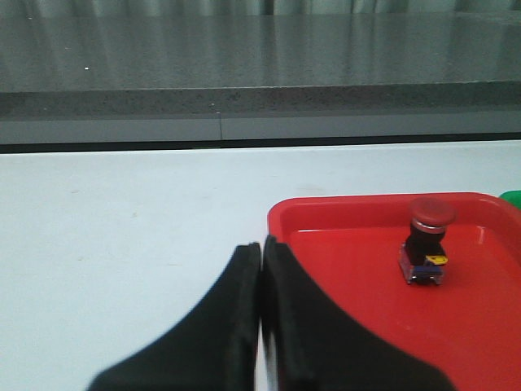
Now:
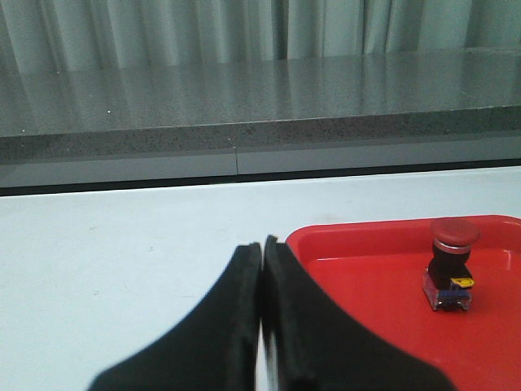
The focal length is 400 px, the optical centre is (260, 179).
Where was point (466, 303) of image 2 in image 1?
[438, 278]
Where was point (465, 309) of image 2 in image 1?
[437, 284]
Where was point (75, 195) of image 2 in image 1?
[53, 156]
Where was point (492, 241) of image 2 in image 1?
[466, 217]
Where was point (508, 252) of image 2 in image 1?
[481, 228]
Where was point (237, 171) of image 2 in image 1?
[220, 136]
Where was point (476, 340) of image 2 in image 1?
[445, 314]
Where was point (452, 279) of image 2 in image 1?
[426, 257]
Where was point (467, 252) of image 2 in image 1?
[443, 232]
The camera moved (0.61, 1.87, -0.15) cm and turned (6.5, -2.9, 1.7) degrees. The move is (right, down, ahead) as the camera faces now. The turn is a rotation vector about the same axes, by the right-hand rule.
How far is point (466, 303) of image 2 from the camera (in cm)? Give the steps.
In image 1: (438, 278)
Lens distortion: small
With the camera's turn undone = (438, 278) rotated by (-6.5, 2.9, -1.7) degrees = (474, 325)
Parallax in y = 325 - 303 = 22 px
Pixels from centre = 325 - 179 = 146 px
Depth = (focal length * move down - pixels from centre * move ahead) / parallax = (400 * 1.87 - 146 * (-0.15)) / 22 = (748 - (-21.9)) / 22 = 769.9 / 22 = 35.0 cm
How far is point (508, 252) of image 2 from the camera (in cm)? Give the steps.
In image 1: (481, 228)
Lens distortion: small
With the camera's turn undone = (481, 228) rotated by (-6.5, 2.9, -1.7) degrees = (515, 270)
Parallax in y = 270 - 252 = 18 px
Pixels from centre = 270 - 179 = 91 px
Depth = (focal length * move down - pixels from centre * move ahead) / parallax = (400 * 1.87 - 91 * (-0.15)) / 18 = (748 - (-13.65)) / 18 = 761.65 / 18 = 42.3 cm
